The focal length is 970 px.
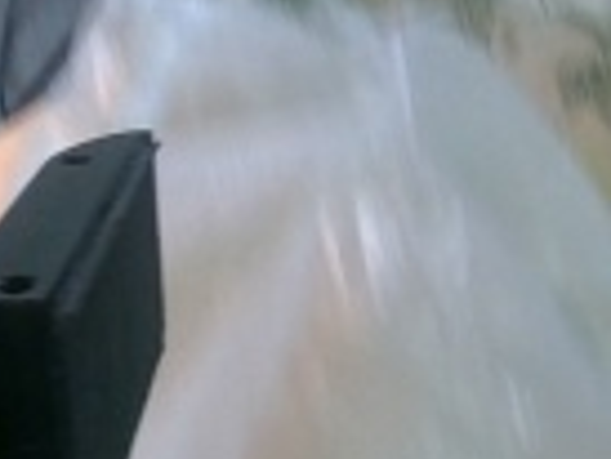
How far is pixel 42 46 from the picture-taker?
5.815 feet

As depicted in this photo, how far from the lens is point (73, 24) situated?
181.7 cm

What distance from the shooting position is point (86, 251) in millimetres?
90

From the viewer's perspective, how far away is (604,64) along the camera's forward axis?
0.260m

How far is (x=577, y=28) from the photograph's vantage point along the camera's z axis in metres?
0.261

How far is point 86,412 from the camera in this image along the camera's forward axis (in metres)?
0.087
